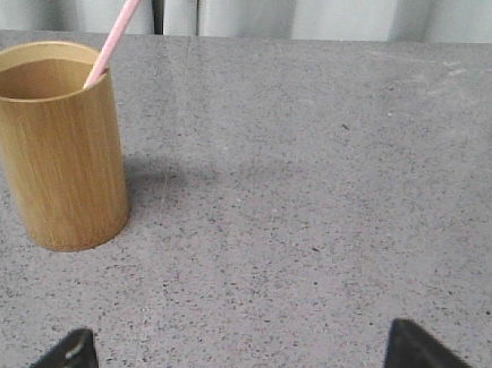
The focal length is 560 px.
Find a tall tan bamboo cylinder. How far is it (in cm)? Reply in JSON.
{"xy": [53, 127], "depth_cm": 33.7}
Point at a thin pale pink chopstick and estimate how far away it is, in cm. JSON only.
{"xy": [128, 11], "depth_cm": 33.0}
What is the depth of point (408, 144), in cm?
53.1
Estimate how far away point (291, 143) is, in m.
0.53
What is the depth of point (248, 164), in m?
0.50
